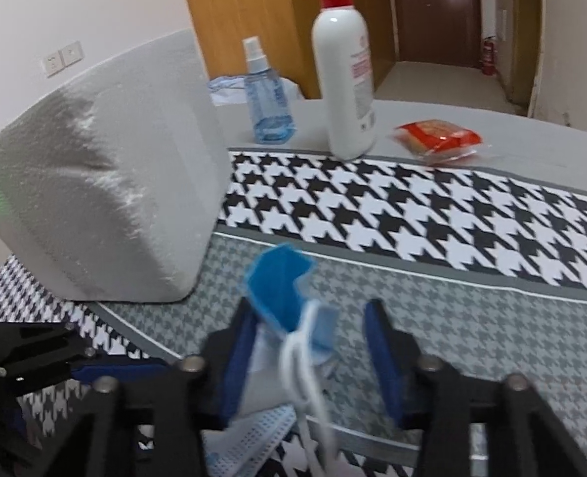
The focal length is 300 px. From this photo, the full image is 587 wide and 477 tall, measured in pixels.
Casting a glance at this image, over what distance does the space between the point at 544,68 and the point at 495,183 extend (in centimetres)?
176.5

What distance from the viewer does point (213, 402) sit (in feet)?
0.229

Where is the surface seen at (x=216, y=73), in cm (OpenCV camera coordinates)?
(-43.7, -89.6, 145.1)

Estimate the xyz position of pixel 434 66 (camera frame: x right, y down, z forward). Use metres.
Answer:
(1.598, -1.963, 2.790)

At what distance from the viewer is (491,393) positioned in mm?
65

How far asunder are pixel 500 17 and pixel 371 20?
1441 millimetres

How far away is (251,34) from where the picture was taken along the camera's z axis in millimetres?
1202

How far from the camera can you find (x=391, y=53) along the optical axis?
278.6cm

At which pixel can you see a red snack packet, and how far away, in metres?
(439, 139), 0.247 metres

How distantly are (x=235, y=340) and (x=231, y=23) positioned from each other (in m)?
1.560

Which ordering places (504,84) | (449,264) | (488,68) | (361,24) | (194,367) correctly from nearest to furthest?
(194,367) → (449,264) → (361,24) → (504,84) → (488,68)

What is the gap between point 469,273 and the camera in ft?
0.561

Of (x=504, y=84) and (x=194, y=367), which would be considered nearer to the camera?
(x=194, y=367)

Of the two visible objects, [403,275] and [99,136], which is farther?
[403,275]

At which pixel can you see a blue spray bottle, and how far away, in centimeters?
(268, 99), 31.4 centimeters

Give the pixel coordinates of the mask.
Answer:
(280, 297)

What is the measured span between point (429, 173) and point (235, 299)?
0.644 ft

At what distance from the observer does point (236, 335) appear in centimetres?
9.4

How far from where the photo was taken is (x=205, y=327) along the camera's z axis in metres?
0.186

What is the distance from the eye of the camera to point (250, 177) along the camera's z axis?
0.302m

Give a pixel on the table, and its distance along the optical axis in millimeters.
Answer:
(557, 129), 266 millimeters
